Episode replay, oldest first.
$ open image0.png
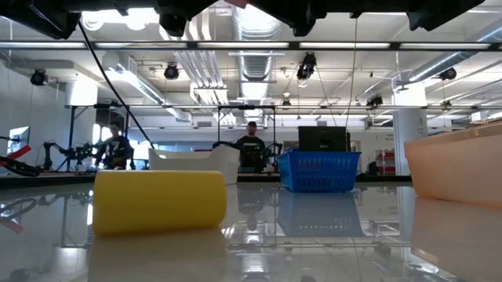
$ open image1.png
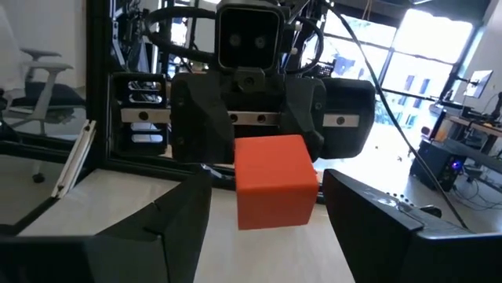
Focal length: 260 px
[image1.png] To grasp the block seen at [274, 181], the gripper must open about 3.0 centimetres.
